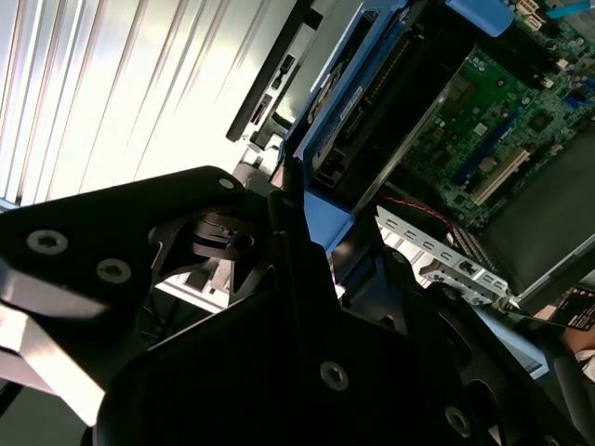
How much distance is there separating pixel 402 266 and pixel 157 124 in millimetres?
433

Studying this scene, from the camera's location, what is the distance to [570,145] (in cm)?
44.1

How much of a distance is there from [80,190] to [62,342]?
540 mm

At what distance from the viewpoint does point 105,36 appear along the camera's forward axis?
1.384 feet

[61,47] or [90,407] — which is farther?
[61,47]

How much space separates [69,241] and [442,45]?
12.1cm

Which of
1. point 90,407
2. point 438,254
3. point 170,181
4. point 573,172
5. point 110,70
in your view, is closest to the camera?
point 90,407

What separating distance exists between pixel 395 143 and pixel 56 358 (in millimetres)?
116

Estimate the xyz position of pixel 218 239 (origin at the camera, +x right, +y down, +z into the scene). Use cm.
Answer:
(-2.2, 0.5, 10.7)

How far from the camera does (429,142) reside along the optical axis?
452 mm

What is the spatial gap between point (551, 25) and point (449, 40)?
374mm

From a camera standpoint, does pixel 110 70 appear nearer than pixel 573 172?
No

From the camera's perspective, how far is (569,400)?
53.8cm

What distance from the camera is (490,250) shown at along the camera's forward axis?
0.471 metres

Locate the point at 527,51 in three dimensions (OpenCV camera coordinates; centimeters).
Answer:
(25.0, -18.3, 39.3)

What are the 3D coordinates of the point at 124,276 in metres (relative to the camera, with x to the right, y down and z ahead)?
(-0.032, 0.010, 0.068)

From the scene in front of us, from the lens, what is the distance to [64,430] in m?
1.119

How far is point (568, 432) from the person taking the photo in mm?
85

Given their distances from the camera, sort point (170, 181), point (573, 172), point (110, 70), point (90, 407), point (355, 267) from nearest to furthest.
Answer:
point (90, 407) → point (170, 181) → point (355, 267) → point (573, 172) → point (110, 70)

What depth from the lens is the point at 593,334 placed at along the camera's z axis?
2.259ft

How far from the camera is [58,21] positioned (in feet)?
1.367

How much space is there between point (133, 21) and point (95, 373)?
45.9cm

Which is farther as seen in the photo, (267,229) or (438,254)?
(438,254)
